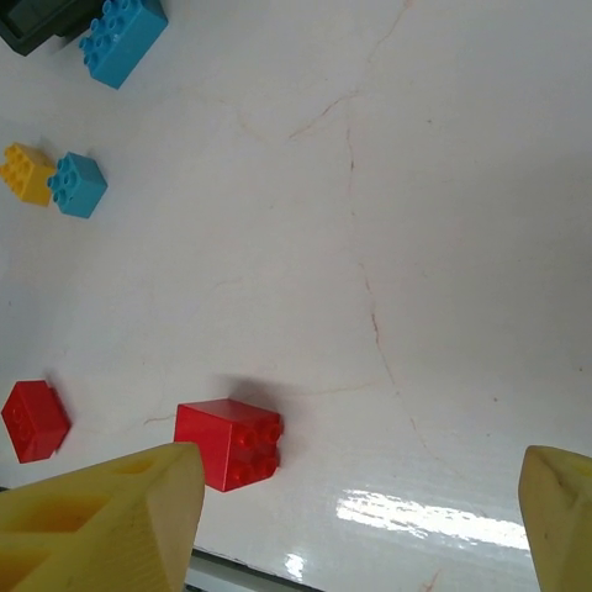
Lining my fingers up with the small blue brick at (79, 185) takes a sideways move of 19.1 centimeters left.
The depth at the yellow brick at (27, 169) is 36.4 centimeters.
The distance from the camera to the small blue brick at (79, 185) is 32.5 centimeters.
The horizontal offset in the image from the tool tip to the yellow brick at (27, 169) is 25.3 centimeters left.
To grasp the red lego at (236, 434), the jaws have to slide left.
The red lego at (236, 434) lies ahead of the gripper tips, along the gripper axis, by 9.3 centimeters.
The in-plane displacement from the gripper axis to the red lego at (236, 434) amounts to 5.5 centimeters left and 7.8 centimeters down.
